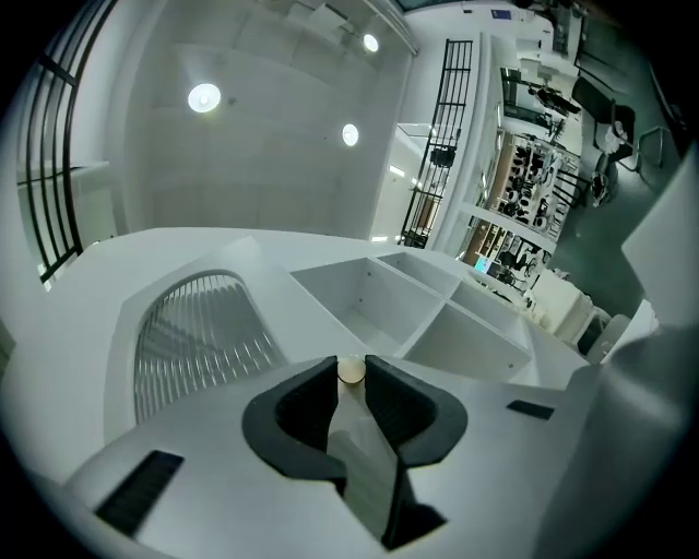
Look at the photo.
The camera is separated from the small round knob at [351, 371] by 3.8 in.
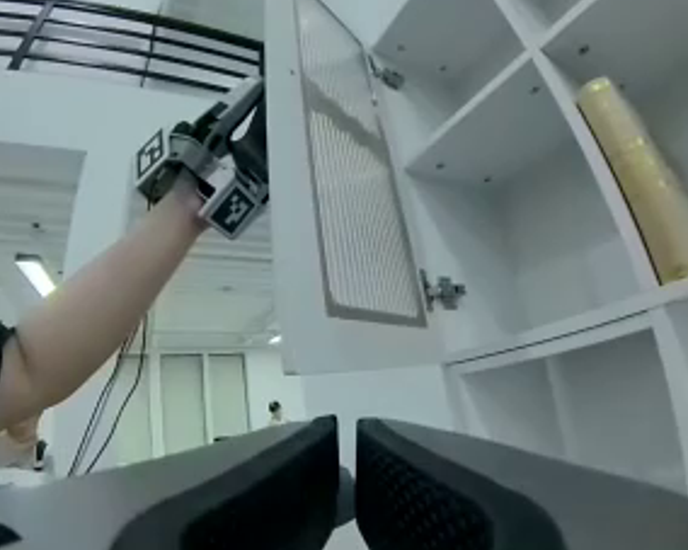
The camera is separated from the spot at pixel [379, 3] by 45.1 in.
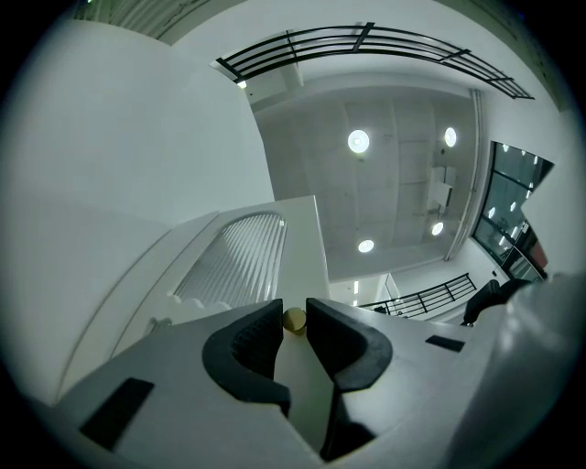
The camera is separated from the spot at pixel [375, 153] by 135.0 in.
